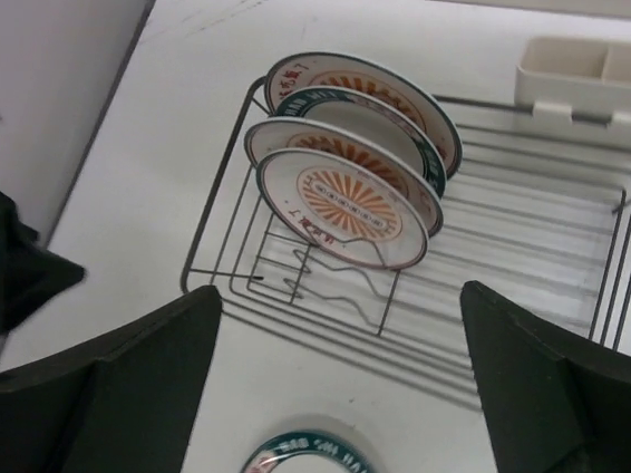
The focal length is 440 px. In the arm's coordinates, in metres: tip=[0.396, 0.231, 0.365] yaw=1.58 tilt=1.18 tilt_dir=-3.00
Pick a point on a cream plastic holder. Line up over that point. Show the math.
Cream plastic holder: at (610, 70)
Going straight down, the gripper lands at: (452, 340)
Error right in the image ≈ 0.151 m
Error up in the image ≈ 0.194 m
Image right, in the arm's axes = (cos(yaw), sin(yaw)) = (cos(1.58), sin(1.58)) = (-0.009, 1.000)
Image up, in the arm's axes = (-sin(yaw), cos(yaw)) = (-1.000, -0.009)
Move = error right × image right + error up × image up = 0.151 × (-0.009, 1.000) + 0.194 × (-1.000, -0.009) = (-0.195, 0.149) m
Target = tip + move = (0.396, 0.231) + (-0.195, 0.149) = (0.201, 0.380) m
Distance to move = √((-0.195)² + 0.149²) = 0.245 m
Lined up to begin with (within 0.02 m)? 0.245 ≥ 0.02, so no
